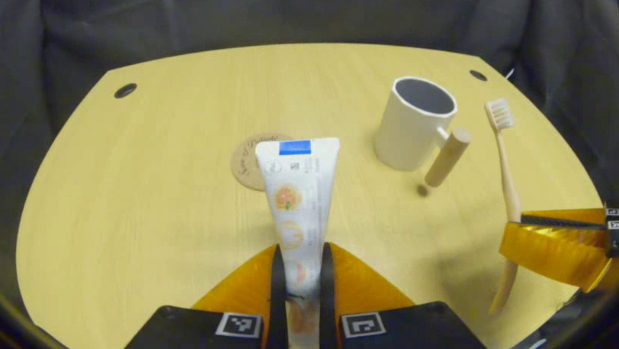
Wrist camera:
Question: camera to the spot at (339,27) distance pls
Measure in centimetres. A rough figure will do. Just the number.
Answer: 60

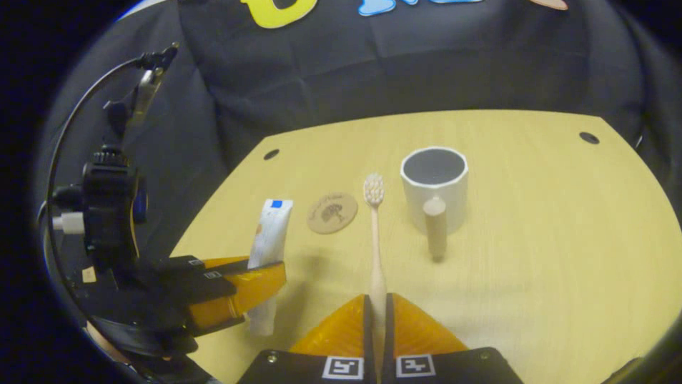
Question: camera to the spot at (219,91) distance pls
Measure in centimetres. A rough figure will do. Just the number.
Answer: 85

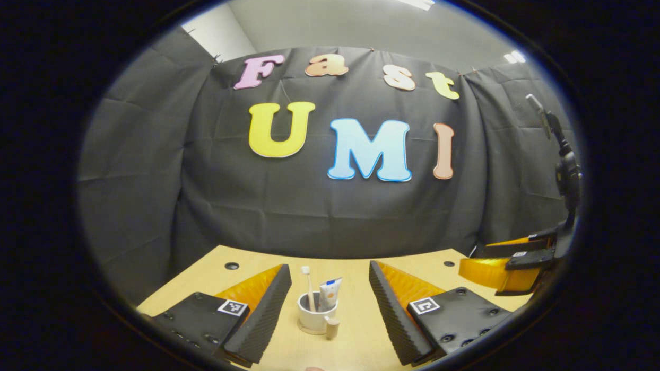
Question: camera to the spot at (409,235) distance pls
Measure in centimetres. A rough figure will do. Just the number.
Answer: 81

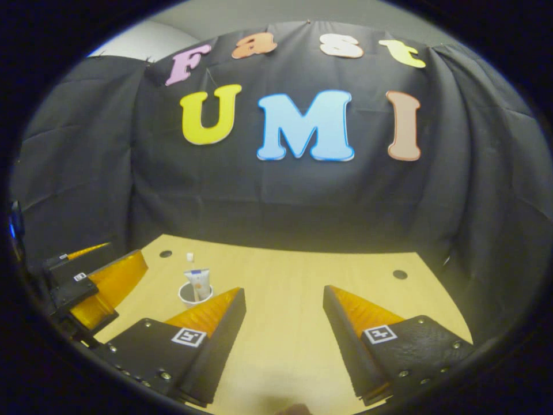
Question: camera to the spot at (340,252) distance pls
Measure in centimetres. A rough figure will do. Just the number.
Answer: 69

